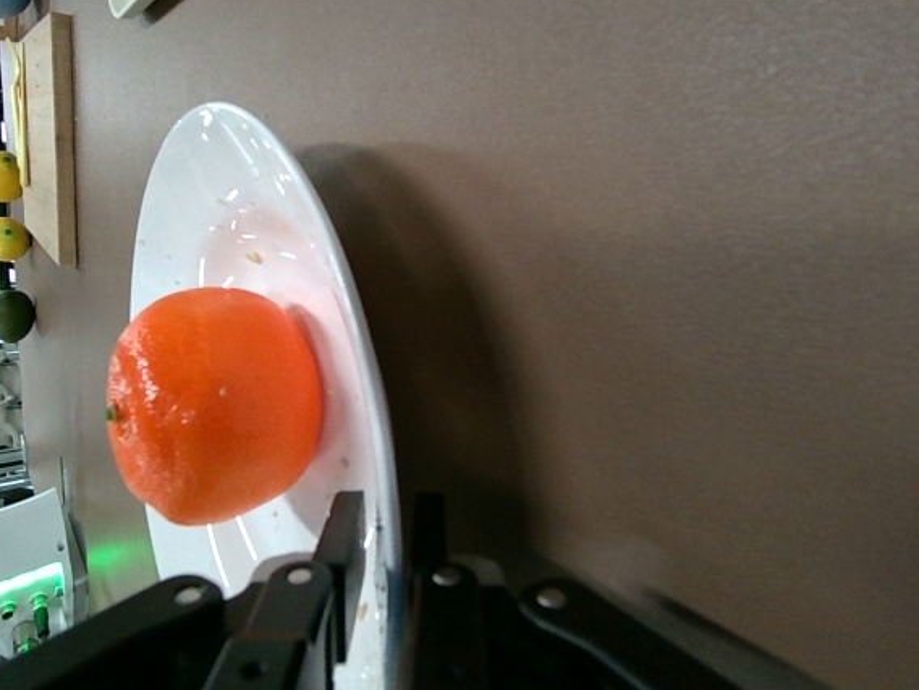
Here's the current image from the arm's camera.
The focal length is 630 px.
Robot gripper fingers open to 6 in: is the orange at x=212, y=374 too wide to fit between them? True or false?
false
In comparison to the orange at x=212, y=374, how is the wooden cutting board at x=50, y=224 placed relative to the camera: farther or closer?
farther
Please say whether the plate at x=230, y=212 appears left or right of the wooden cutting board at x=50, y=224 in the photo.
right
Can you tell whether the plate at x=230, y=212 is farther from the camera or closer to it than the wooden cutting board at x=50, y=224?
closer
